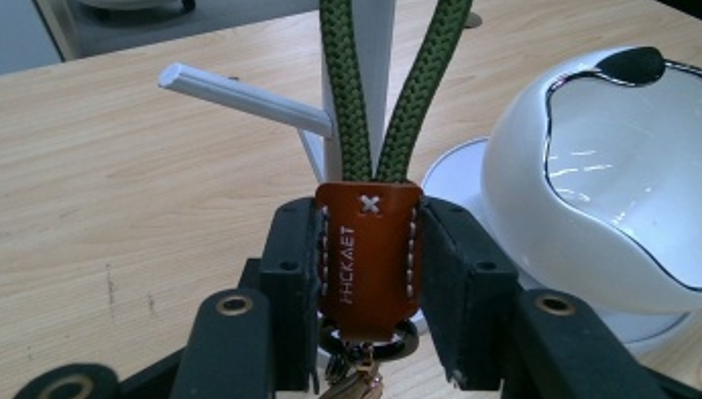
What's the camera's distance to the spot at pixel (450, 129), in millimetres? around 364 millimeters
Camera distance of the spot at pixel (249, 206), in millimetres? around 294 millimeters
Given 600 millimeters, is the spot at pixel (438, 123) nearer the camera than that? Answer yes or no. yes
How much extra distance from the camera does the spot at pixel (55, 241) have compared with the spot at pixel (224, 92), in millimetres? around 154 millimeters
Identify the one closer to the camera: the spot at pixel (259, 359) or the spot at pixel (587, 163). the spot at pixel (259, 359)
